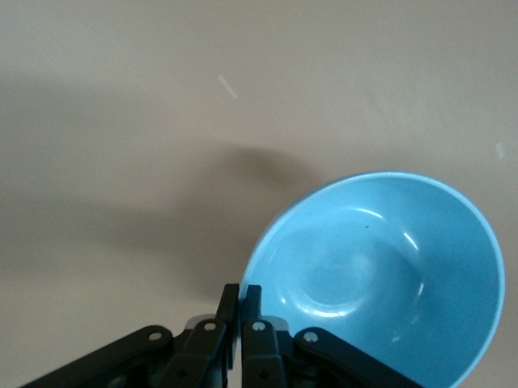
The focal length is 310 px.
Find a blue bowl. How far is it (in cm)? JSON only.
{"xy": [384, 259], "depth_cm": 19.1}
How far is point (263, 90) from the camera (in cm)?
22.1
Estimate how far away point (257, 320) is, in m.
0.122
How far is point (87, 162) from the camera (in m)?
0.221
